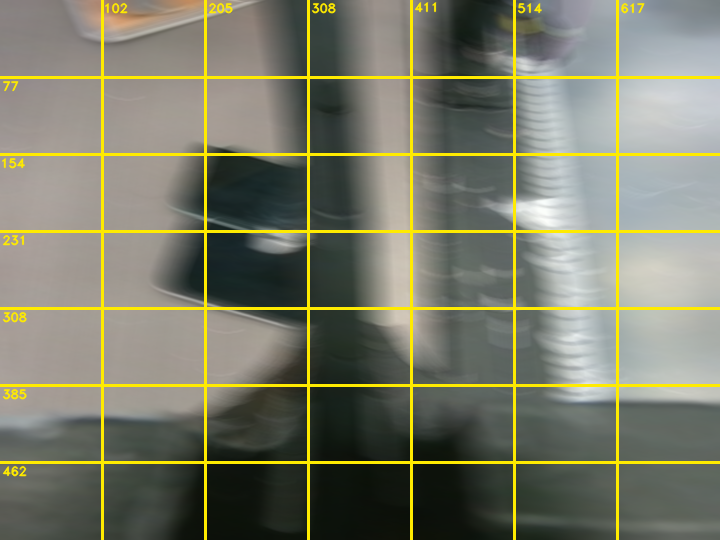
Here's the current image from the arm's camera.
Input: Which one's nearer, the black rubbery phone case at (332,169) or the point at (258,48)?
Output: black rubbery phone case at (332,169)
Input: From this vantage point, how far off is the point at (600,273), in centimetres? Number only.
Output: 44.8
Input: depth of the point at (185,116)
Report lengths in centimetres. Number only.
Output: 46.2
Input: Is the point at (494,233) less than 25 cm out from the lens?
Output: Nope.
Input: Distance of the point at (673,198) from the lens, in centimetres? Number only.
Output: 48.4
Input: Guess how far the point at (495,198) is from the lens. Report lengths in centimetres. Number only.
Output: 46.5
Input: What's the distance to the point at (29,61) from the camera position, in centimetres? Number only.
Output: 46.5
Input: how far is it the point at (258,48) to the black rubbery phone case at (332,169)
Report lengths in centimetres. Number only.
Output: 47.8
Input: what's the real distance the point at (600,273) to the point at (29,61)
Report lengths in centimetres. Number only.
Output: 57.9
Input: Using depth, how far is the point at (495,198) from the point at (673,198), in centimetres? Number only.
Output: 18.5
